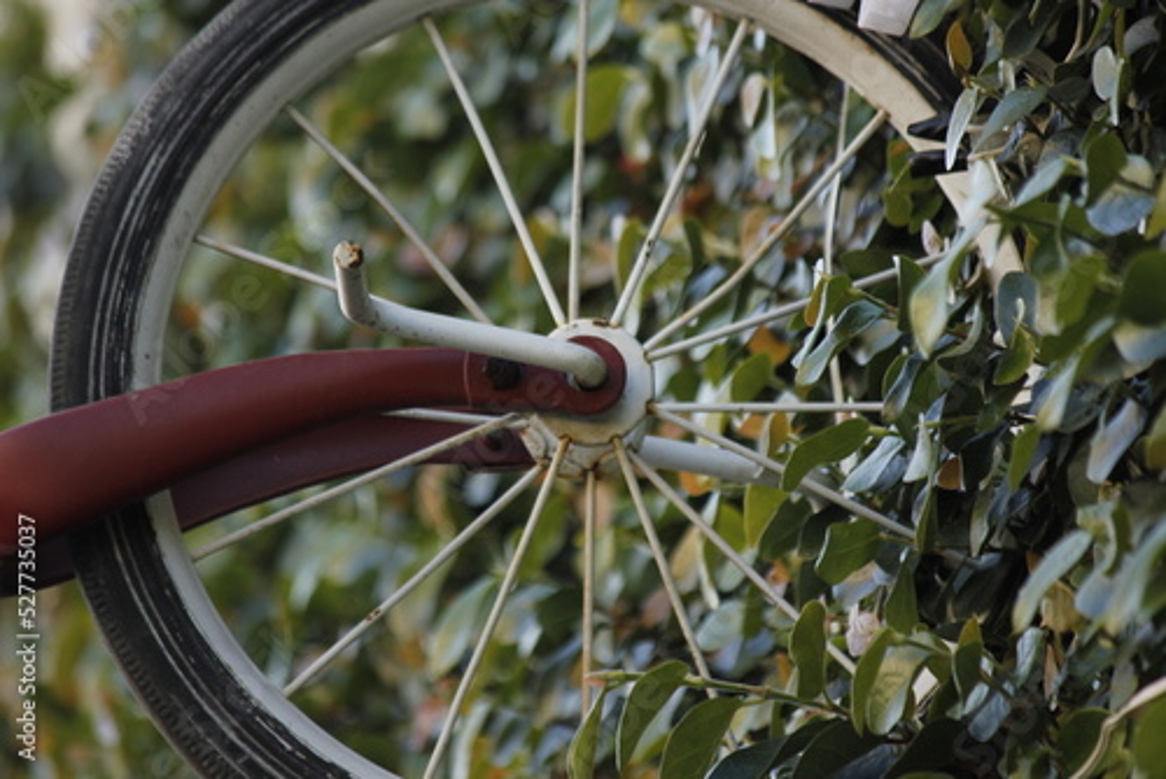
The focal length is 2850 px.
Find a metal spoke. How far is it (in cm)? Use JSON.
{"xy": [353, 486], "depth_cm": 102.1}
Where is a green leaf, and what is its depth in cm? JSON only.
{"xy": [868, 677], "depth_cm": 90.9}
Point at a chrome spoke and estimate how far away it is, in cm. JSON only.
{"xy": [833, 234], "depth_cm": 118.1}
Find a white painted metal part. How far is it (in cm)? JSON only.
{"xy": [458, 327], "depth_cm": 96.2}
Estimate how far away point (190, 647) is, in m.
1.00
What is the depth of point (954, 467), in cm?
97.5
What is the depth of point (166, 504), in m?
1.01
